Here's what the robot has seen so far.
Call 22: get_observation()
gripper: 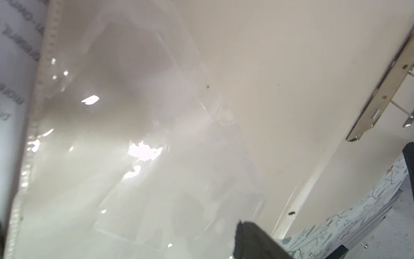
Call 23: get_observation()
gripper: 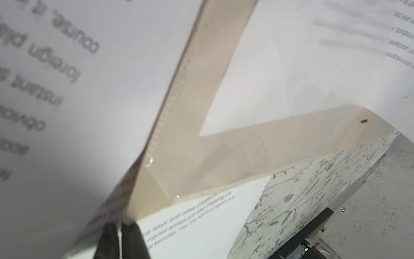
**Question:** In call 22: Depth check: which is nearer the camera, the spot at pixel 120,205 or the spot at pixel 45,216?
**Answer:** That would be the spot at pixel 45,216.

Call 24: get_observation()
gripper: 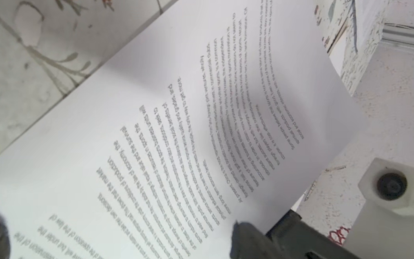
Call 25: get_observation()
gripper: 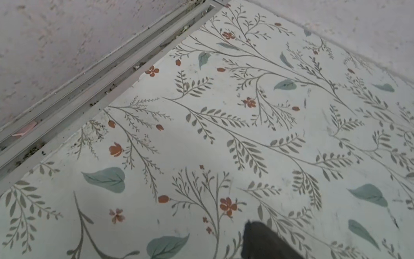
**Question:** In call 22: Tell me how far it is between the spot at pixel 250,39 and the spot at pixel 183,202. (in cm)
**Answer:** Roughly 8.6 cm in a straight line.

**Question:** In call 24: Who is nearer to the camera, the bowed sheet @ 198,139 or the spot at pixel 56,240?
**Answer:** I'd say the spot at pixel 56,240.

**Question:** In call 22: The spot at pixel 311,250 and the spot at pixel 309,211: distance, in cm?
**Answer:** Looks like 13.9 cm.

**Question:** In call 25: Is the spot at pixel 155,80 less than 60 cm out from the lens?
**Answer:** Yes.

